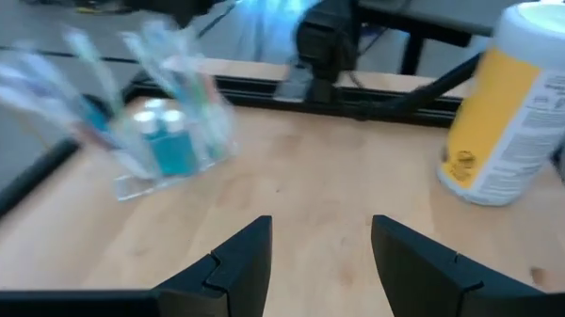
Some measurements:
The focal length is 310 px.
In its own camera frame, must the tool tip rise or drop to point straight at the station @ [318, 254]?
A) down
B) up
A
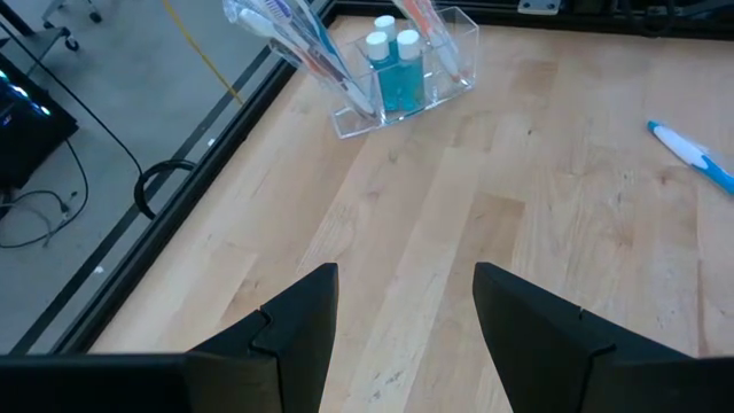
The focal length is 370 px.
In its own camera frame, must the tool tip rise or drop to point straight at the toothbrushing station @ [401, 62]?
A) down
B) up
B
